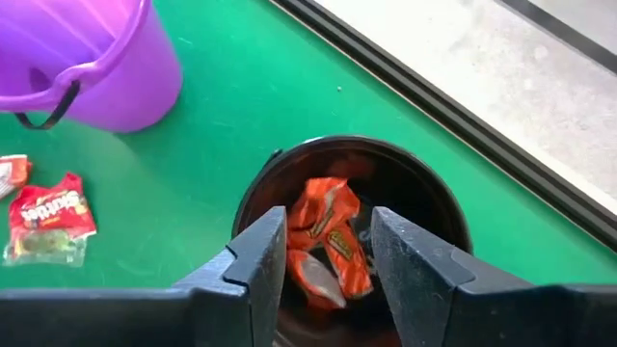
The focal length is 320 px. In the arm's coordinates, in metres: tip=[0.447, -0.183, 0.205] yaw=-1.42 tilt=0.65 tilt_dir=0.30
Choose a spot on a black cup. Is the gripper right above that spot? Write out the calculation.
Black cup: at (443, 217)
Where the gripper would land: (340, 248)
Error right in the picture ≈ 0.069 m
Error up in the picture ≈ 0.016 m
Picture right, in the arm's axes = (cos(yaw), sin(yaw)) = (cos(-1.42), sin(-1.42)) = (0.150, -0.989)
Picture up, in the arm's axes = (-sin(yaw), cos(yaw)) = (0.989, 0.150)
Move = error right × picture right + error up × picture up = 0.069 × (0.150, -0.989) + 0.016 × (0.989, 0.150) = (0.026, -0.066) m
New position = tip + move = (0.447, -0.183) + (0.026, -0.066) = (0.473, -0.249) m
Length of the move = √(0.026² + (-0.066)²) = 0.071 m
Lined up (within 0.02 m)? 0.071 ≥ 0.02, so no
